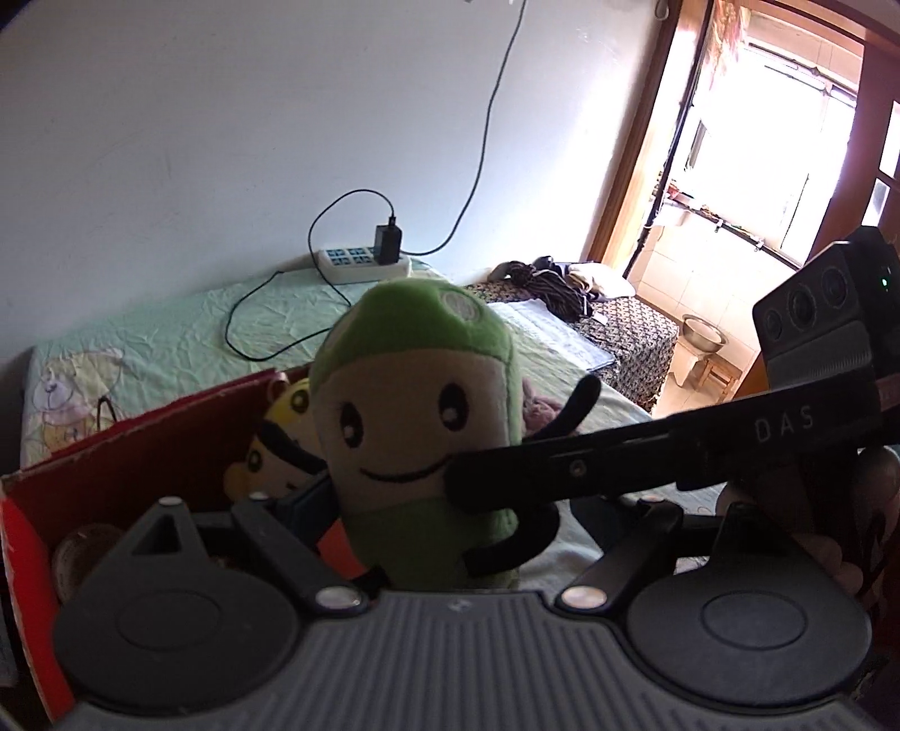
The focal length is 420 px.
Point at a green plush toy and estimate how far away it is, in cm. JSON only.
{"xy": [417, 428], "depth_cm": 11.0}
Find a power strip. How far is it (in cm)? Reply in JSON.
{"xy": [360, 265], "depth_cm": 72.2}
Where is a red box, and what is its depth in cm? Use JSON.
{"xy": [141, 450], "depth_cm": 21.7}
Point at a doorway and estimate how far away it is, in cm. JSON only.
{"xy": [731, 169], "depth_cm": 187.6}
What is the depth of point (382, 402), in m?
0.111
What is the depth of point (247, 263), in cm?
64.0
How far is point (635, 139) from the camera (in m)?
1.278
